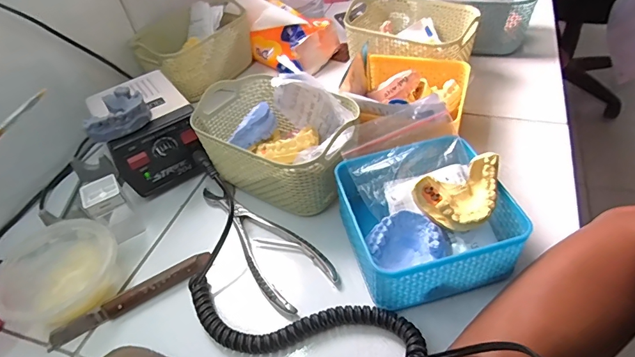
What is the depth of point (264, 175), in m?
0.400
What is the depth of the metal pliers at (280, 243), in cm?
40.4
